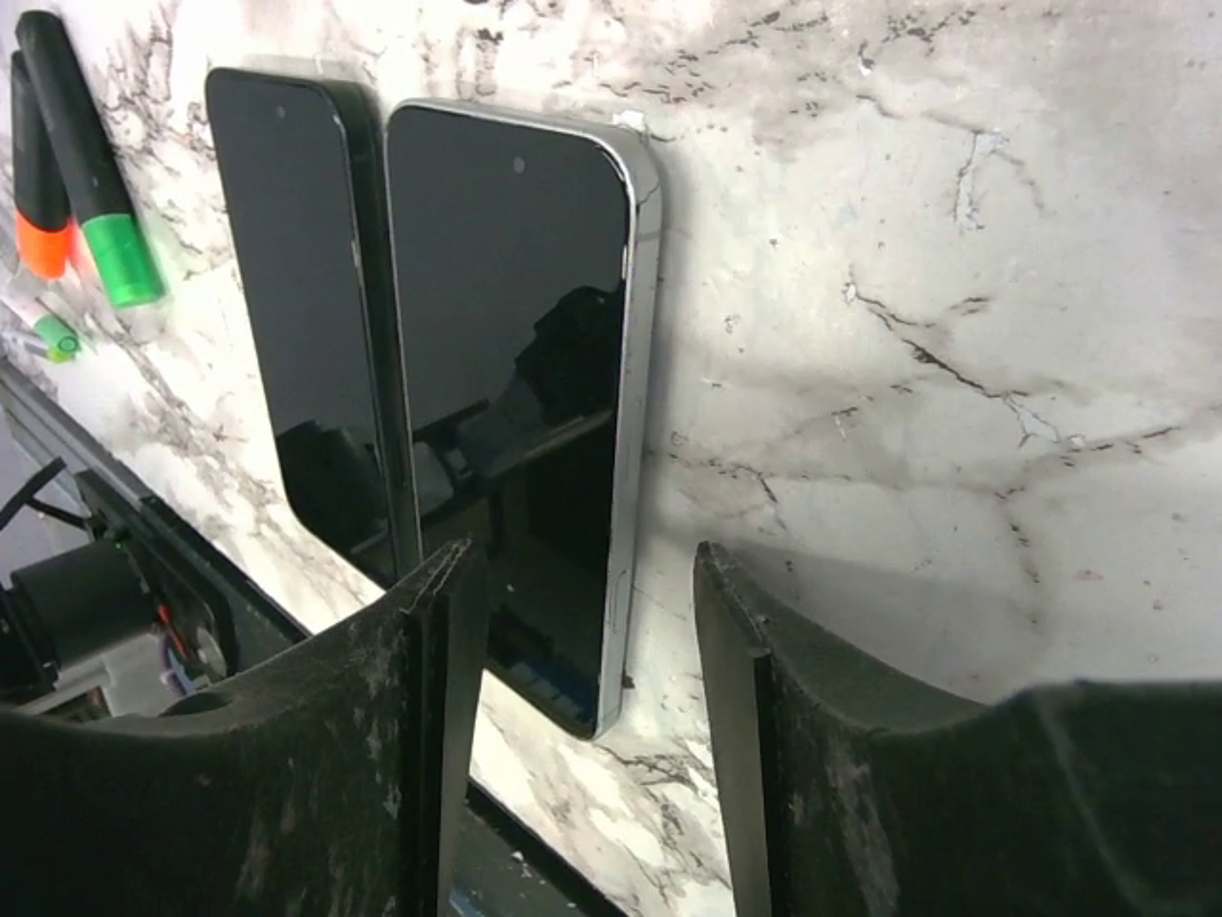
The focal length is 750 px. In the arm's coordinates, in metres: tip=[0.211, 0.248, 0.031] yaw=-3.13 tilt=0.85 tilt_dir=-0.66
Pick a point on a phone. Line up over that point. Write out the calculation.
Phone: at (524, 218)
Where the gripper would land: (618, 545)
Gap right in the image ≈ -0.017 m
Gap up in the image ≈ 0.064 m
Image right, in the arm's axes = (cos(yaw), sin(yaw)) = (cos(-3.13), sin(-3.13)) = (-1.000, -0.012)
Image up, in the arm's axes = (-sin(yaw), cos(yaw)) = (0.012, -1.000)
Move = gap right * image right + gap up * image up = -0.017 * (-1.000, -0.012) + 0.064 * (0.012, -1.000) = (0.018, -0.064) m
Target = tip + move = (0.211, 0.248) + (0.018, -0.064) = (0.229, 0.184) m
Length of the move = sqrt(0.018^2 + (-0.064)^2) = 0.066 m
Already lined up (within 0.02 m)? 0.066 >= 0.02, so no
